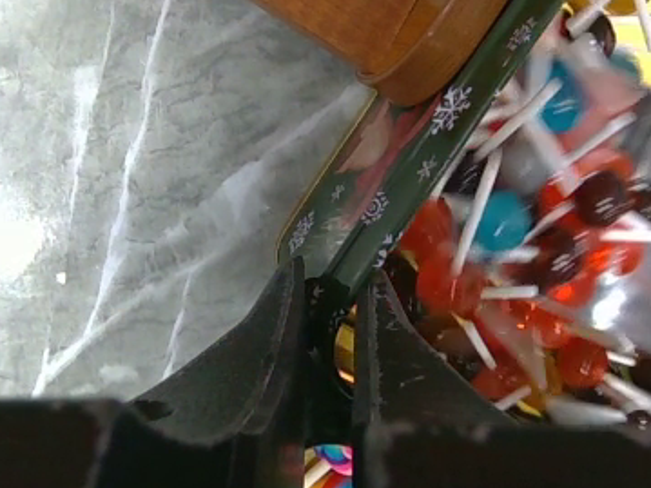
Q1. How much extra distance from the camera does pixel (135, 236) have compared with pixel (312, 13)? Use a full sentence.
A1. In this image, pixel (135, 236) is behind pixel (312, 13) by roughly 3.3 cm.

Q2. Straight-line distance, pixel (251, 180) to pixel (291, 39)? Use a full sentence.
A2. As the crow flies, pixel (251, 180) to pixel (291, 39) is 3.6 cm.

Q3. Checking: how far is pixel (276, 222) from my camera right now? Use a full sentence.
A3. In this image, the depth of pixel (276, 222) is roughly 18.3 cm.

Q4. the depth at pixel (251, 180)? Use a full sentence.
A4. The scene depth at pixel (251, 180) is 17.7 cm.

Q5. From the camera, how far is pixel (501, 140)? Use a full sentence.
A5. The photo places pixel (501, 140) at a depth of 16.2 cm.

